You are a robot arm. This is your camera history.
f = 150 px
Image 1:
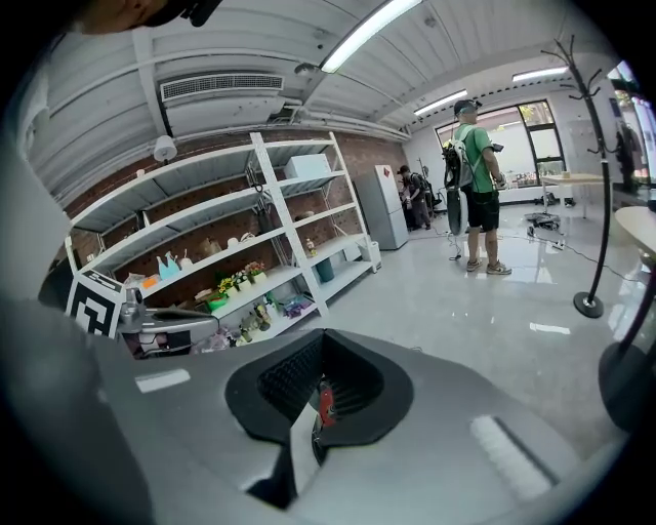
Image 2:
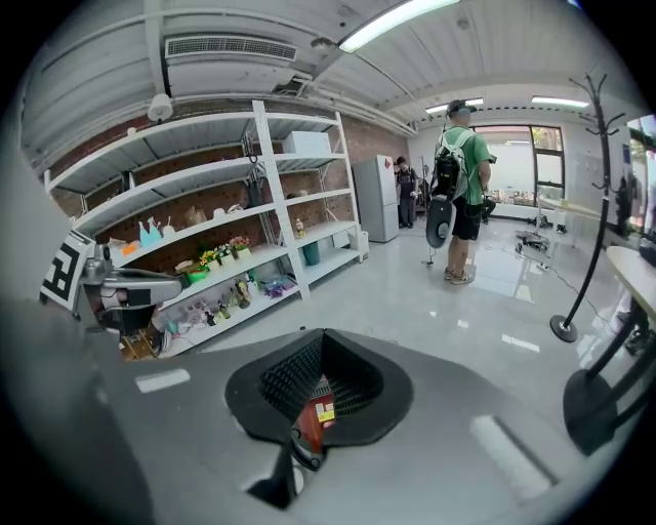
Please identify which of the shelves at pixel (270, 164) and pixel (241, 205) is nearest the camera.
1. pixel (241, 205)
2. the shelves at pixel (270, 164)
2
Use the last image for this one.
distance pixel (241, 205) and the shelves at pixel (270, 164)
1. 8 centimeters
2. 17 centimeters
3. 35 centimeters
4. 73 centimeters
4
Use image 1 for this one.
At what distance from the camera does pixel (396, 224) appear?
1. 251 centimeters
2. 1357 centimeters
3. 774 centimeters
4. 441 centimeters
1
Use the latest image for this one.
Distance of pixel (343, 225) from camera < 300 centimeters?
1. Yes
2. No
1
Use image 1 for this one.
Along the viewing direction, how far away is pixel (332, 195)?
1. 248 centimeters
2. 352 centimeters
1
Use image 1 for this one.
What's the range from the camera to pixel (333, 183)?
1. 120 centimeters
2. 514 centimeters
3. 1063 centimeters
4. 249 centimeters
4
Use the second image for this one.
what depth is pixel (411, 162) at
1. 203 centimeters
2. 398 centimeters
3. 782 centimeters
2
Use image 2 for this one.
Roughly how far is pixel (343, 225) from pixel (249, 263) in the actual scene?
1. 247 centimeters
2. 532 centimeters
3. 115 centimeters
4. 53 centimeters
3
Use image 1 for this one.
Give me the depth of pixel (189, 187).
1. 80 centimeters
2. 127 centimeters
2
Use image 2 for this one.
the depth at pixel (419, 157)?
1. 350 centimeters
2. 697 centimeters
1
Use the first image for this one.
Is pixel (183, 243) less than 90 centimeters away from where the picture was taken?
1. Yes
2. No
2
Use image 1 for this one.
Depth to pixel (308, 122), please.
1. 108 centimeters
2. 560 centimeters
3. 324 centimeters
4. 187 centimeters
4
